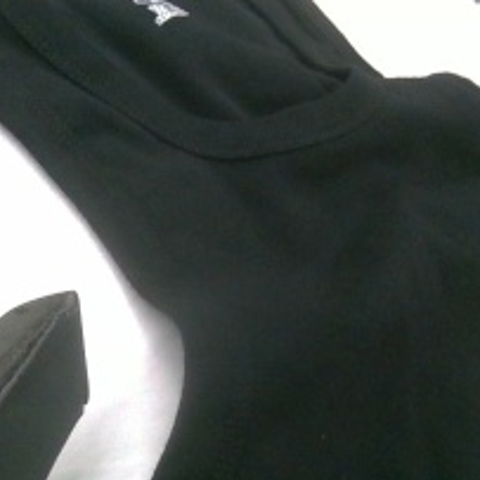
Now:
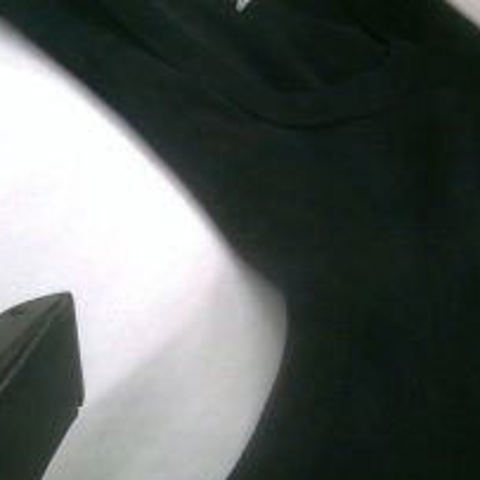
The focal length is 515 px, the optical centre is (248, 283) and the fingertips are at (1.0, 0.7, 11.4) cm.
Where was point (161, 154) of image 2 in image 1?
[56, 179]
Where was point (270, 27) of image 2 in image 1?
[192, 46]
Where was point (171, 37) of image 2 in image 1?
[76, 50]
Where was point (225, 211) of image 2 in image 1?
[125, 247]
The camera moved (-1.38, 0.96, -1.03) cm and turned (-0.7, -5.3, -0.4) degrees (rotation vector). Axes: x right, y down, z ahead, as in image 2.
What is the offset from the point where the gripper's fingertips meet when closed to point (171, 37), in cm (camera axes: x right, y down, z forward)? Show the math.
In image 1: (76, 50)
Lens distortion: small
With the camera's turn undone = (76, 50) rotated by (0.7, 5.3, 0.4) degrees = (128, 48)
Shift in x = 128 - 171 = -43 px
Pixels from centre = 128 - 248 = -120 px
Depth = (focal length · move right - pixels from centre · move ahead) / shift = (515 · (-1.38) - (-120) · (-1.03)) / (-43) = (-710.7 - 123.6) / (-43) = -834.3 / (-43) = 19.4 cm
Right of the camera = (x - centre x) · depth / focal length = (171 - 248) · 19.4 / 515 = -2.9 cm
Down from the camera = (y - centre y) · depth / focal length = (37 - 283) · 19.4 / 515 = -9.3 cm
From the fingertips = (right, down, depth) - fingertips = (-2.9, -9.3, 19.4) - (1.0, 0.7, 11.4) = (-3.9, -10.0, 8.0) cm
Would the fingertips close on that exact spot? no
